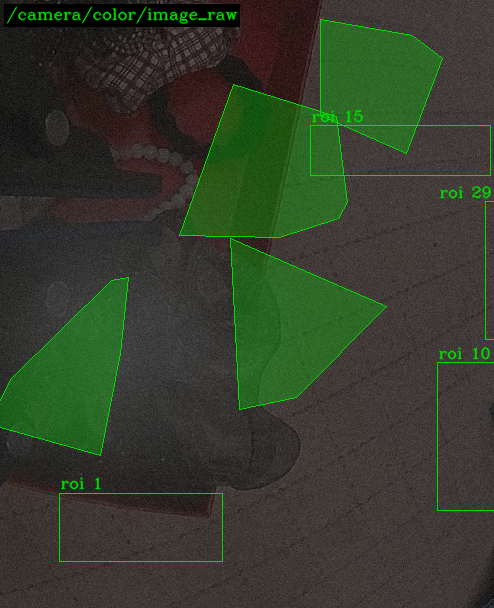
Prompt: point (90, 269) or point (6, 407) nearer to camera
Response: Point (6, 407) is closer.

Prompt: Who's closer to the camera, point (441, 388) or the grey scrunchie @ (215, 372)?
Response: The grey scrunchie @ (215, 372) is nearer.

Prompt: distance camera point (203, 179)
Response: About 18.2 centimeters.

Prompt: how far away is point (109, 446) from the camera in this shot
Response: Roughly 12.6 centimeters.

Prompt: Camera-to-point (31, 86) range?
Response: The depth is 6.5 centimeters.

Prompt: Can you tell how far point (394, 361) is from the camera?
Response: Depth: 23.3 centimeters.

